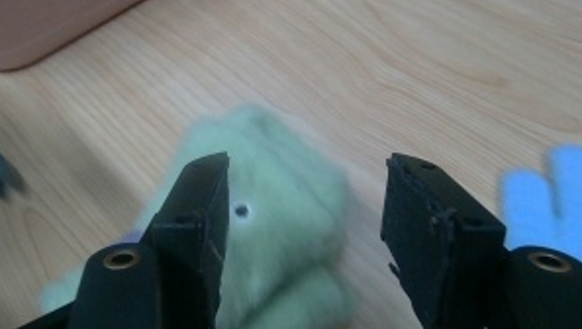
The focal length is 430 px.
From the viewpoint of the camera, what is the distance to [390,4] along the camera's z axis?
26.6 centimetres

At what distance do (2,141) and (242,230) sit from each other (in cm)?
16.4

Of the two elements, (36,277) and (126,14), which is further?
(126,14)

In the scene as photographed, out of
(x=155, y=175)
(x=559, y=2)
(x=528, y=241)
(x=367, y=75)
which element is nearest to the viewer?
(x=528, y=241)

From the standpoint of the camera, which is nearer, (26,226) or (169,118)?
(26,226)

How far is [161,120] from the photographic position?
0.22 metres

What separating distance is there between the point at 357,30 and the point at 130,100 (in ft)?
0.45

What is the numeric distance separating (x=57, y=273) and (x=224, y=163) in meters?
0.12

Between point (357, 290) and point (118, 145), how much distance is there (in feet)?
0.45

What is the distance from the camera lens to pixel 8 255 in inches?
7.10

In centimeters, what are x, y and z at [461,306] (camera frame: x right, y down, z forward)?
(3.1, 2.6, 8.0)

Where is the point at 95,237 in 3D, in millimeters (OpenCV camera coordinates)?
(-88, 33, 185)

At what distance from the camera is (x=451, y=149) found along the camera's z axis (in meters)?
0.21

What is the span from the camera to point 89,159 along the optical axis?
20.8 centimetres

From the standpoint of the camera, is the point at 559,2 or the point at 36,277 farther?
the point at 559,2

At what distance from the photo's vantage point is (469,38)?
0.25 metres

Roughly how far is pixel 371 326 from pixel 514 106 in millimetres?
135

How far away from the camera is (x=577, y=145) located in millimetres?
207

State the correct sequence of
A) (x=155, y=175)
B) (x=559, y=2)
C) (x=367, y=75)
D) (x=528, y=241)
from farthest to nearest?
(x=559, y=2) > (x=367, y=75) > (x=155, y=175) > (x=528, y=241)

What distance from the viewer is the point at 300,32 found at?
0.837ft

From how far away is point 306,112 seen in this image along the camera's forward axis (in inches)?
8.72

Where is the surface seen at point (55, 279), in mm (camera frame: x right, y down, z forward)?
(-101, 49, 174)

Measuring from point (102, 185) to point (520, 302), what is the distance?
18.3cm
